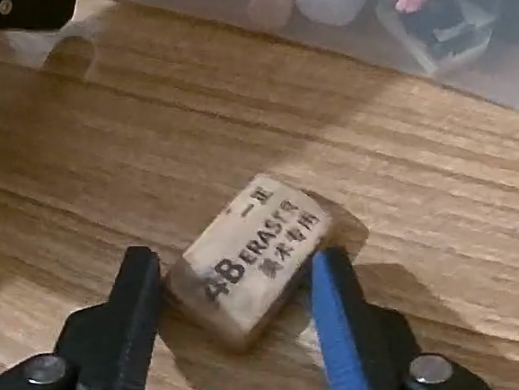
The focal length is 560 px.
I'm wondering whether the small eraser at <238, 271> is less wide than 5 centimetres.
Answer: Yes.
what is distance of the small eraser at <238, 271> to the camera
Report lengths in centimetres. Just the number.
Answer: 12.1
